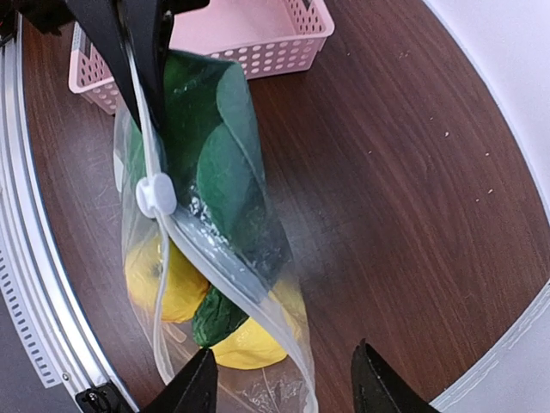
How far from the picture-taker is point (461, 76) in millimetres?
390

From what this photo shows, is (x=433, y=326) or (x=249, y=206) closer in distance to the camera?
(x=249, y=206)

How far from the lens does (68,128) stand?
311 mm

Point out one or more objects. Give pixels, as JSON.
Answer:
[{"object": "lemon", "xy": [182, 288]}]

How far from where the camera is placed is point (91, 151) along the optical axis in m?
0.311

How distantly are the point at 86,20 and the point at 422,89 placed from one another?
421 mm

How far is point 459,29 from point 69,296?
749 millimetres

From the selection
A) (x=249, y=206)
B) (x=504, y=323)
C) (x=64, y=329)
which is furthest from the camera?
(x=504, y=323)

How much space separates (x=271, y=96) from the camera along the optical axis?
1.129 feet

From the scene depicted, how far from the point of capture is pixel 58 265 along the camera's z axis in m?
0.285

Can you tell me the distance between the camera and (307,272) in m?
0.317

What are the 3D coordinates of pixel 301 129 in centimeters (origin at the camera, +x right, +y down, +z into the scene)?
(2.6, -9.0, 34.2)

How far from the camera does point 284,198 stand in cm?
32.8

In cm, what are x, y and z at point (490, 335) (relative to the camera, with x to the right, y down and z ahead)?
(32.1, 19.8, 33.2)

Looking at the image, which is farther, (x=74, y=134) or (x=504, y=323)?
(x=504, y=323)

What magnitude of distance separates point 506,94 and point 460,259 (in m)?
0.319

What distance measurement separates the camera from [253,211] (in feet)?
0.402

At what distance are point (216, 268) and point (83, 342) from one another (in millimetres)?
316
